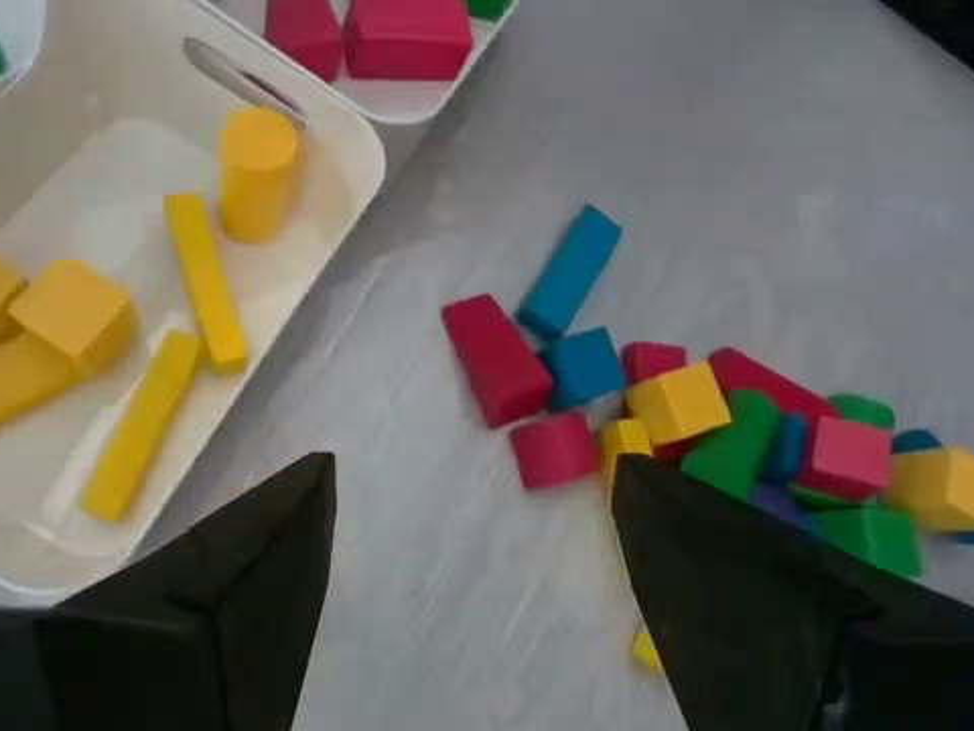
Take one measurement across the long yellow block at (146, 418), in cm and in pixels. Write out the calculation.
Real size: about 7.7 cm
Opposite edges: (98, 517), (189, 334)
Size in the image = sqrt((189 - 98)^2 + (517 - 334)^2) = 204 px
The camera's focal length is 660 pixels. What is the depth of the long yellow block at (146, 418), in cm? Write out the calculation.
Depth = focal length * real size / size in the image = 660 * 7.7 / 204 = 24.9 cm
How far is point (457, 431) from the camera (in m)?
0.312
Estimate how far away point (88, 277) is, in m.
0.238
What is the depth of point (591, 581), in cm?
30.9
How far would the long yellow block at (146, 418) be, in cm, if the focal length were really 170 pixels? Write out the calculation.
Depth = focal length * real size / size in the image = 170 * 7.7 / 204 = 6.4 cm
